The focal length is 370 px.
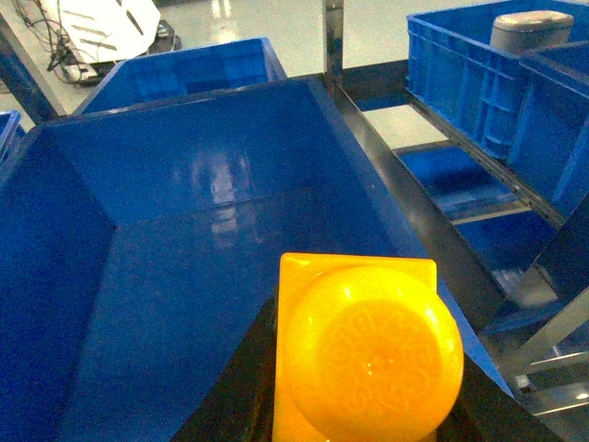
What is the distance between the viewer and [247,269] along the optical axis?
0.47m

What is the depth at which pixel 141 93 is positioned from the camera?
0.82 meters

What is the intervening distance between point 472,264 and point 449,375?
36.9cm

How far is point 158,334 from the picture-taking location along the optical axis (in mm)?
415

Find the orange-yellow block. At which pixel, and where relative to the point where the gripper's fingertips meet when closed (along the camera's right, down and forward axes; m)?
(368, 354), offset (0.002, -0.002, -0.040)

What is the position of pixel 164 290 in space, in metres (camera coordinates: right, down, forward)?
(-0.169, 0.076, 0.459)

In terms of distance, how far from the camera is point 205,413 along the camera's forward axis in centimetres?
6.3

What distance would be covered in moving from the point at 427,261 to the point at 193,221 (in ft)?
1.63

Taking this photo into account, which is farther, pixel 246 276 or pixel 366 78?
pixel 366 78

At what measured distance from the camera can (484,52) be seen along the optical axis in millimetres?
574

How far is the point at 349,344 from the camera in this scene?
2.39 inches

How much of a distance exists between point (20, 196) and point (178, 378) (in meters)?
0.24

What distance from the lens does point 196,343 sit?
40.3 centimetres

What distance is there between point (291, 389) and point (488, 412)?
34 mm

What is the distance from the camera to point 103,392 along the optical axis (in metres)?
0.37

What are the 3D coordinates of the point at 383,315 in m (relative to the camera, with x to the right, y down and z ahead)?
(0.014, 0.014, 0.062)

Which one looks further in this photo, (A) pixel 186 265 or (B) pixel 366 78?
(B) pixel 366 78

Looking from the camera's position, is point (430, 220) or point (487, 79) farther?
point (487, 79)

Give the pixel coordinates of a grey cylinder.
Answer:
(533, 28)
